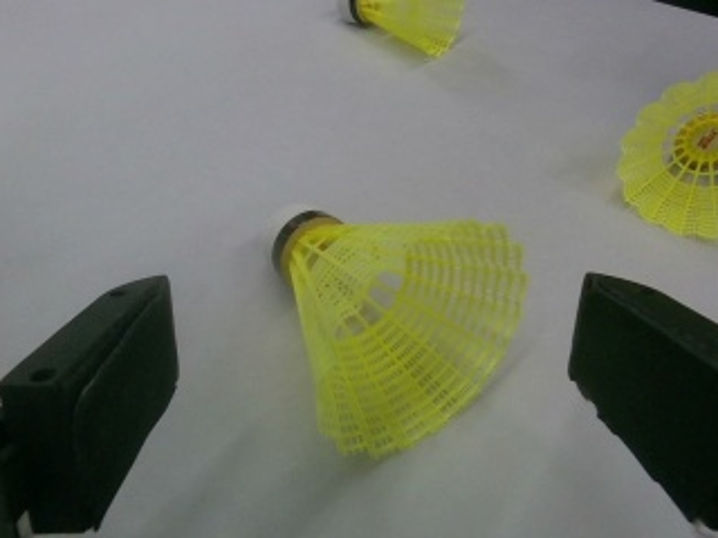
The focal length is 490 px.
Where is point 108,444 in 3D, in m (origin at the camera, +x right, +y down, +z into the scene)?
(-0.036, 0.025, 0.067)

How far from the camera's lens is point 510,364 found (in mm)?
160

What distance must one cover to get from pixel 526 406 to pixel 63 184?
0.635 ft

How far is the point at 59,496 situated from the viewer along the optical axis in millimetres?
59

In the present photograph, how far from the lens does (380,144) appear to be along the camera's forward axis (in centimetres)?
24.1

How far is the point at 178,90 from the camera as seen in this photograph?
255 mm

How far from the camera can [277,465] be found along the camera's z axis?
5.00 inches

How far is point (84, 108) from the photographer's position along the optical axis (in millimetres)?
233

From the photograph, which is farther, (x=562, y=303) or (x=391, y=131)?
(x=391, y=131)

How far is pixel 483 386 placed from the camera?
0.152m

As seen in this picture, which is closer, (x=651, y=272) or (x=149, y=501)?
(x=149, y=501)

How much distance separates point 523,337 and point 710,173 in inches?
5.65

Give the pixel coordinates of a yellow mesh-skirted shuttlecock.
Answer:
(398, 326)

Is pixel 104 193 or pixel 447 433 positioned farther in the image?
pixel 104 193

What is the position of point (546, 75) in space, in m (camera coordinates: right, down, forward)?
(0.119, -0.124, 0.318)

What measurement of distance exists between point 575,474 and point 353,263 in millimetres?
85

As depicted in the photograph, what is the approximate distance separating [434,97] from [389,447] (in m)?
0.212

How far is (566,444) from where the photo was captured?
0.469ft
